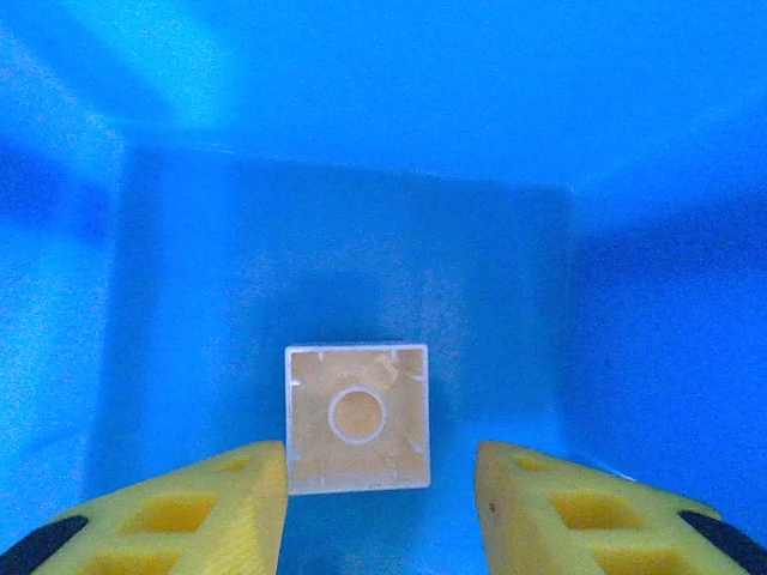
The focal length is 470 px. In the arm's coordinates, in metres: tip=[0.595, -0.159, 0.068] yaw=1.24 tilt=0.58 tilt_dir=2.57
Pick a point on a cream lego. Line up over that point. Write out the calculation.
Cream lego: at (357, 417)
Going straight down, the gripper lands at: (370, 451)
Offset right in the image ≈ -0.003 m
Offset up in the image ≈ 0.008 m
Image right, in the arm's axes = (cos(yaw), sin(yaw)) = (cos(1.24), sin(1.24)) = (0.325, 0.946)
Image up, in the arm's axes = (-sin(yaw), cos(yaw)) = (-0.946, 0.325)
Move = offset right × image right + offset up × image up = -0.003 × (0.325, 0.946) + 0.008 × (-0.946, 0.325) = (-0.009, 0.000) m
Target = tip + move = (0.595, -0.159) + (-0.009, 0.000) = (0.586, -0.159) m
Distance to move = √((-0.009)² + 0.000²) = 0.009 m
Lined up before the move (within 0.02 m)? 0.009 < 0.02, so yes
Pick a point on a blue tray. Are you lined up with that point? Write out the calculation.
Blue tray: at (361, 97)
Going straight down, the gripper lands at: (370, 451)
Offset right in the image ≈ -0.004 m
Offset up in the image ≈ 0.075 m
Image right, in the arm's axes = (cos(yaw), sin(yaw)) = (cos(1.24), sin(1.24)) = (0.325, 0.946)
Image up, in the arm's axes = (-sin(yaw), cos(yaw)) = (-0.946, 0.325)
Move = offset right × image right + offset up × image up = -0.004 × (0.325, 0.946) + 0.075 × (-0.946, 0.325) = (-0.072, 0.021) m
Target = tip + move = (0.595, -0.159) + (-0.072, 0.021) = (0.523, -0.138) m
Distance to move = √((-0.072)² + 0.021²) = 0.075 m
Lined up (within 0.02 m)? 0.075 ≥ 0.02, so no
